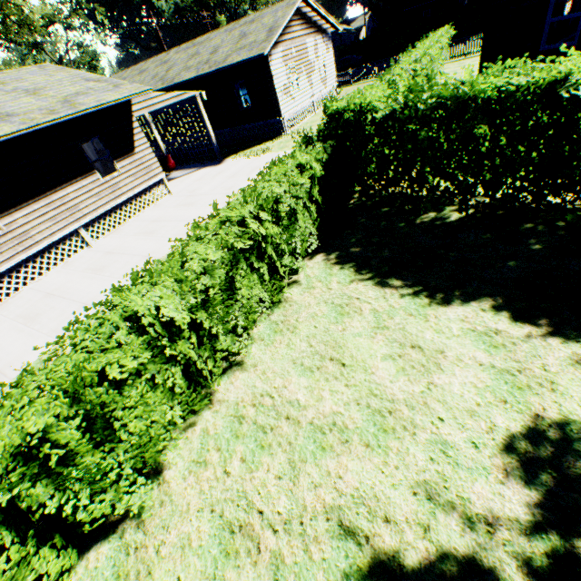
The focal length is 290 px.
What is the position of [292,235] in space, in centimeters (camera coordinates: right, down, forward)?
(5, -122, 644)

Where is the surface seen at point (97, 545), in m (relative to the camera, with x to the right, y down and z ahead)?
(-2.55, 3.37, 3.84)

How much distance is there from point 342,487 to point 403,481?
74 centimetres

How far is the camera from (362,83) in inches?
1133

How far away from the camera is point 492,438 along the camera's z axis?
143 inches

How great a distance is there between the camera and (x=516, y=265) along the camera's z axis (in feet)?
18.6

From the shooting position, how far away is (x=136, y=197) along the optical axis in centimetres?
1410

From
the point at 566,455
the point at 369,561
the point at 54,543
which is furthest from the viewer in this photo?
the point at 54,543

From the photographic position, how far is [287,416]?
453 cm

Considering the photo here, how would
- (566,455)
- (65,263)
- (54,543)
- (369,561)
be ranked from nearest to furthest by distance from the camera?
(369,561), (566,455), (54,543), (65,263)

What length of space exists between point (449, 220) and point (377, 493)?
6.49 m

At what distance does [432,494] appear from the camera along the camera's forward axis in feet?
11.0

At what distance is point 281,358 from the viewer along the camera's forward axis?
542 centimetres

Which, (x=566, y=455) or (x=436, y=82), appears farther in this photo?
(x=436, y=82)

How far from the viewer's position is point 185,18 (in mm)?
70312

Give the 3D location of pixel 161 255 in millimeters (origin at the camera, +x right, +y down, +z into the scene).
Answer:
(-4533, -1225, 10180)

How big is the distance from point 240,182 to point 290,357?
11388mm

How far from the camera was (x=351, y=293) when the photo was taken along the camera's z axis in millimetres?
6258

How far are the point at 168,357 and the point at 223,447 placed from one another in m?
1.62

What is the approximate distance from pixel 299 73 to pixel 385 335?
852 inches

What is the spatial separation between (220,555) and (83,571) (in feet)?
6.04

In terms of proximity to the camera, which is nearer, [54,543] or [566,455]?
[566,455]
